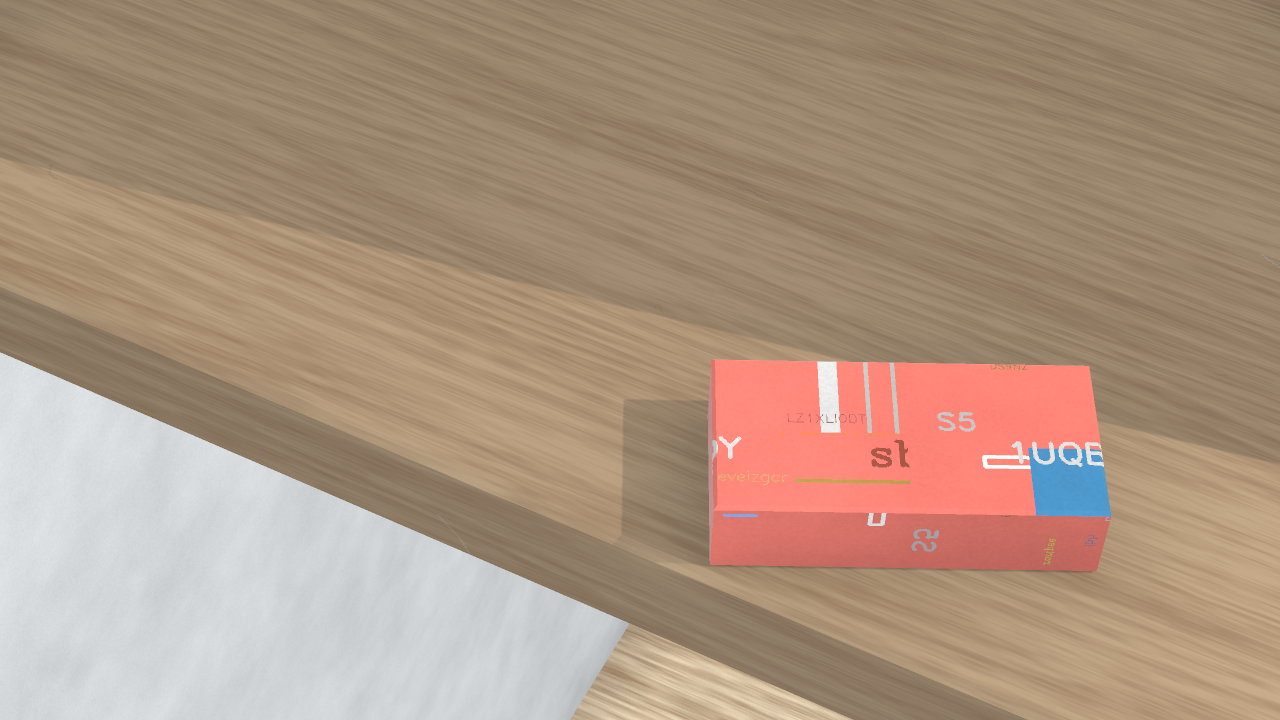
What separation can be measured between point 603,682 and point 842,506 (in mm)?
974

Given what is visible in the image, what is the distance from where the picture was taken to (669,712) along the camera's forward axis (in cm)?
143.8

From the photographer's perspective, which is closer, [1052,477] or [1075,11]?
[1052,477]

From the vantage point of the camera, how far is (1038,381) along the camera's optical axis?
0.51 m

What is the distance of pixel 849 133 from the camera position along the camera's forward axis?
1.939ft

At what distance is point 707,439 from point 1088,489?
0.275 feet

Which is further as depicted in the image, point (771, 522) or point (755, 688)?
point (755, 688)

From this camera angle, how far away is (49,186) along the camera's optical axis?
1.885ft

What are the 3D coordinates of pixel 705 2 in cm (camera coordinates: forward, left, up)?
(62.1, -1.7, 9.1)

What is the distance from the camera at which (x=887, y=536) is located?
498 mm

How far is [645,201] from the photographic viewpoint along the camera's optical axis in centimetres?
57.5

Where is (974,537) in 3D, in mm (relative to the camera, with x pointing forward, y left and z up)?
(498, -68, -36)

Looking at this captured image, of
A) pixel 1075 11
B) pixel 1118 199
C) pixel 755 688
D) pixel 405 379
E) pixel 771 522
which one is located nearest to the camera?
pixel 771 522

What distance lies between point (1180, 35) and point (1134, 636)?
186 mm

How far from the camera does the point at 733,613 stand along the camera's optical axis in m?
0.51

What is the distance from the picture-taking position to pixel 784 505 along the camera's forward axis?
0.49 metres
